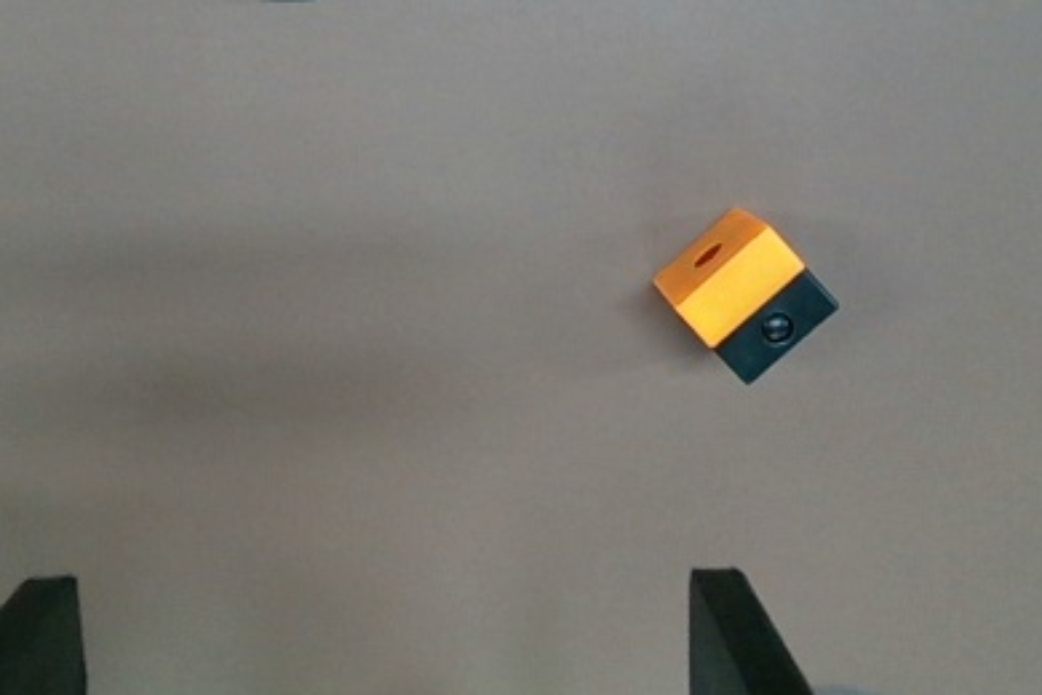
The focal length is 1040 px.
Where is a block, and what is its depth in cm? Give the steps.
Location: (744, 290)
Opposite edges: (698, 240), (793, 346)
Apparent span = √((793 − 698)² + (346 − 240)²) = 142 px
Real span ≈ 8.6 cm
Depth = focal length × real span / apparent span = 1040 × 8.6 / 142 = 63.0 cm
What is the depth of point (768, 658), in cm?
12.1
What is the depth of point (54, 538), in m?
0.696
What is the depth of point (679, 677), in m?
0.712
